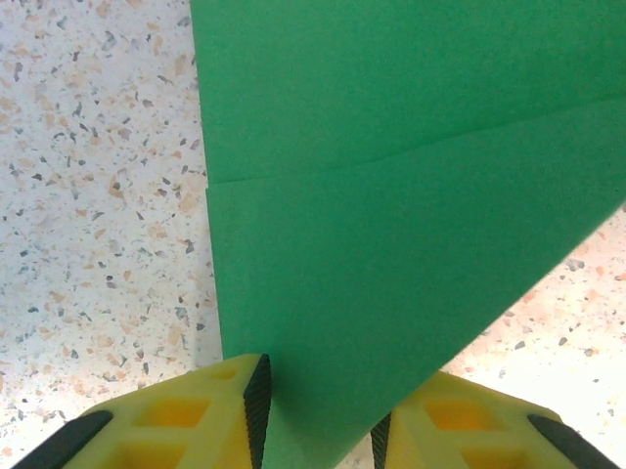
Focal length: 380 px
From where the picture was taken, the paper near (x=391, y=195) is about 8.0 cm away.
From the viewpoint of this photo, pixel (x=215, y=256) is 9.9 cm away.
Pixel (x=88, y=104) sits 10.2 cm from the camera.
Along the camera's viewing axis, pixel (x=455, y=371) is 9.4 cm out.
The photo places pixel (x=296, y=189) at a depth of 9.2 cm.
